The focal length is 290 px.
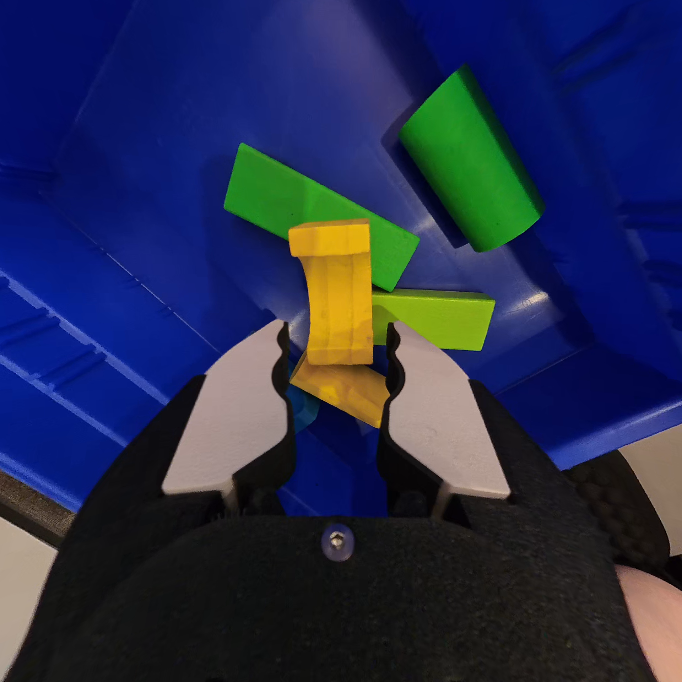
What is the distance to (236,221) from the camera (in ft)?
0.50

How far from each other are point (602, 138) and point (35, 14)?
0.629ft

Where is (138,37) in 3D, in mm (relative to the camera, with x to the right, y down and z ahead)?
(-86, -130, 122)

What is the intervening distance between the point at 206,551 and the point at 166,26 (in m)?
0.19

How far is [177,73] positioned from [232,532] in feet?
0.59

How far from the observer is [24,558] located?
1.59 metres

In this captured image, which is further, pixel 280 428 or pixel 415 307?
pixel 415 307

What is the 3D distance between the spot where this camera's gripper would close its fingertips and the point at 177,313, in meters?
0.11

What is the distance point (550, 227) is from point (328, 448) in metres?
0.19

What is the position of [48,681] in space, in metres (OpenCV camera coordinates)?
(-0.037, 0.043, 0.036)

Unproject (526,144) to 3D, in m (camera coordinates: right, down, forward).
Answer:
(0.069, -0.073, 0.106)

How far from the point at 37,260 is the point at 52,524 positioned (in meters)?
2.41

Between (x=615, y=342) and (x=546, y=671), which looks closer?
(x=546, y=671)

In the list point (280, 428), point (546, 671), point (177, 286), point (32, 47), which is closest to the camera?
point (546, 671)

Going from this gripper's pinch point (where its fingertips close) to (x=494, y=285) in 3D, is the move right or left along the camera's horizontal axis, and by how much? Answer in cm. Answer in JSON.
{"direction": "right", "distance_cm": 8.4}

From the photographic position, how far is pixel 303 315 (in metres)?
0.17

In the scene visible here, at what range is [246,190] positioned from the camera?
0.13 meters

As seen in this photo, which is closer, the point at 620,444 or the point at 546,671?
the point at 546,671

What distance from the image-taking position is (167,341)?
164 mm

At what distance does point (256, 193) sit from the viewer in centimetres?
13.1

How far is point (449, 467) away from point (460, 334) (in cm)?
10.0

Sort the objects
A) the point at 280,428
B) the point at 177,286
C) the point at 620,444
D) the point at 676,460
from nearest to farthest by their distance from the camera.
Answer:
the point at 280,428 < the point at 620,444 < the point at 177,286 < the point at 676,460

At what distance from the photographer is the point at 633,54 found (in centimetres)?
6.3

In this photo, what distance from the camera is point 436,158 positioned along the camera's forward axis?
0.11m

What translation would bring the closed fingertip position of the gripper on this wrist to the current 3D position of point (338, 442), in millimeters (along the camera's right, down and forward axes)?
(-1, 84, 71)

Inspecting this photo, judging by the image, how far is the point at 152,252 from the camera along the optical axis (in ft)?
0.53

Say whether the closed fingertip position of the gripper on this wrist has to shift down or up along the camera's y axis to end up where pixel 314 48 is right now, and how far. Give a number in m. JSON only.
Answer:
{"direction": "up", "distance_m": 0.115}
